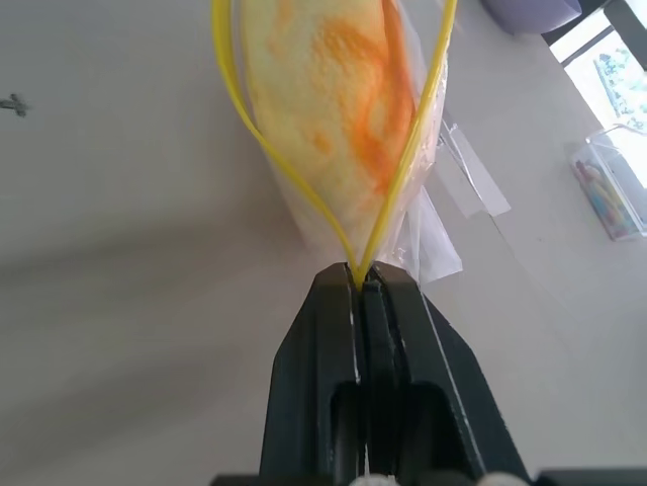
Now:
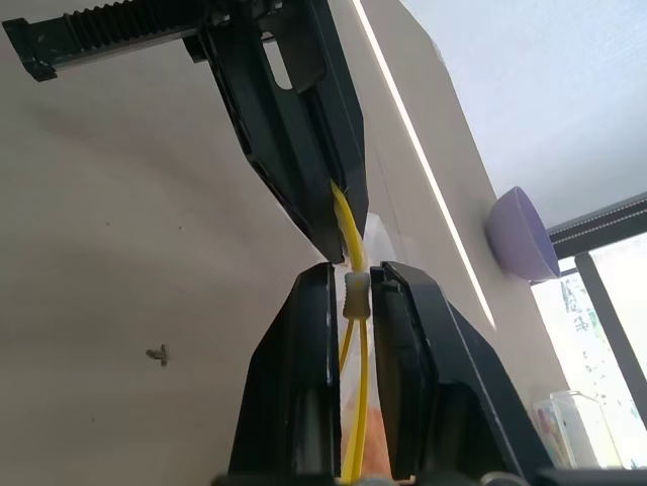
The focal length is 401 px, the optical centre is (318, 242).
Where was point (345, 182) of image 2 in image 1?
moved
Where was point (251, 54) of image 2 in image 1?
moved
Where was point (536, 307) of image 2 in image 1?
[560, 71]
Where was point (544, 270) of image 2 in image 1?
[562, 11]
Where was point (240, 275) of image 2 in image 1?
[130, 28]
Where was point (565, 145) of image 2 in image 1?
out of view
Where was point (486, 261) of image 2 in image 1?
[487, 26]
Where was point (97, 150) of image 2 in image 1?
out of view
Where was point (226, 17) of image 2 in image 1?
out of view
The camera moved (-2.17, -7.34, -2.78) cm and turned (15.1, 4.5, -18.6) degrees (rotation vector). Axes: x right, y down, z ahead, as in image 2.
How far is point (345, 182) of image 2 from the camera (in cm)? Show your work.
Same point in image 1: it moved, so can't triangulate
Depth by eye ≈ 11.1 cm
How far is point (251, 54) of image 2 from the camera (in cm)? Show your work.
Same point in image 1: it moved, so can't triangulate
Depth by eye ≈ 10.0 cm
